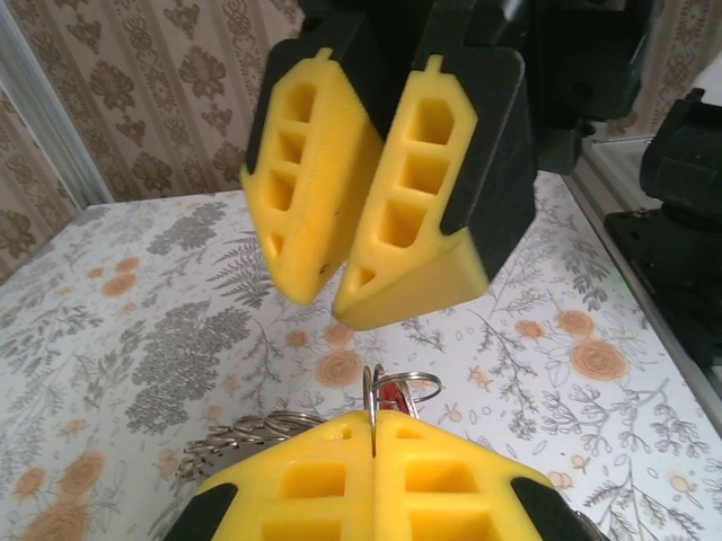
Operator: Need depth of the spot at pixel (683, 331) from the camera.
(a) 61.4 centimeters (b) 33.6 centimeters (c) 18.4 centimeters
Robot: (b) 33.6 centimeters
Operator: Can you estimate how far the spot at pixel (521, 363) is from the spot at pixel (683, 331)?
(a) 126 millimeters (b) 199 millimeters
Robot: (a) 126 millimeters
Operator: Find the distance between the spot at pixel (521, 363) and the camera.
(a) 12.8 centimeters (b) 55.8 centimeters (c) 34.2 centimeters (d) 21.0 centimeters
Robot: (c) 34.2 centimeters
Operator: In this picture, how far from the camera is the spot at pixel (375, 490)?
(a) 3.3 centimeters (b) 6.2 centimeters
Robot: (b) 6.2 centimeters
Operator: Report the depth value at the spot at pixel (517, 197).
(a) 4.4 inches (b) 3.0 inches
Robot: (a) 4.4 inches
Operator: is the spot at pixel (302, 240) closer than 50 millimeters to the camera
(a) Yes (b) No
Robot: (b) No
